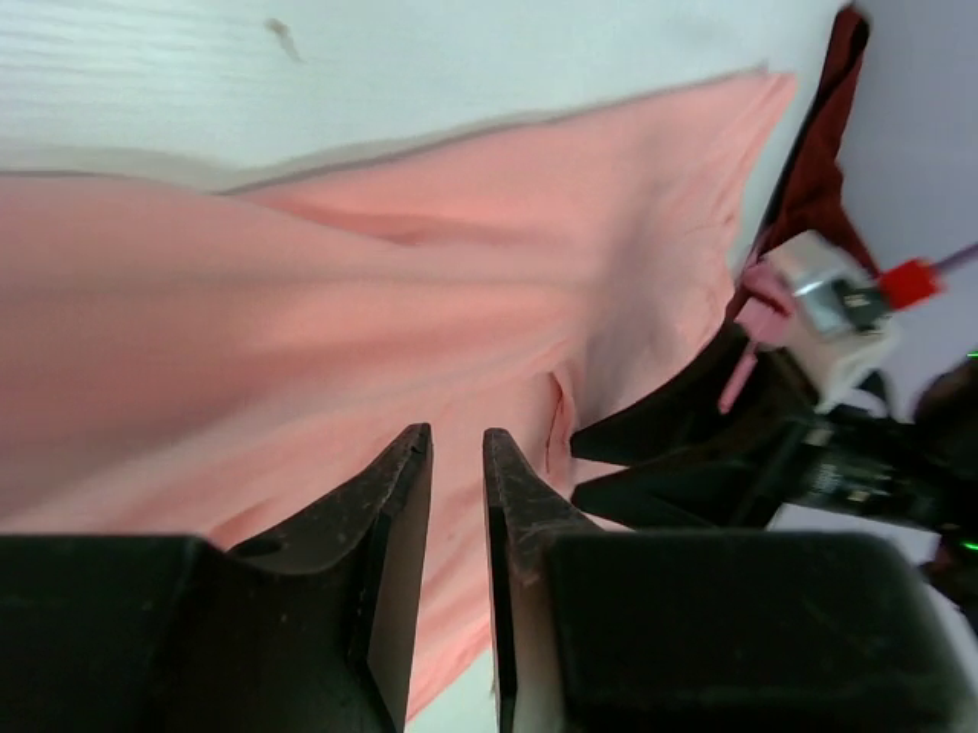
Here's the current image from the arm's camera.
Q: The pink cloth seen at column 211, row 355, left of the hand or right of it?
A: Left
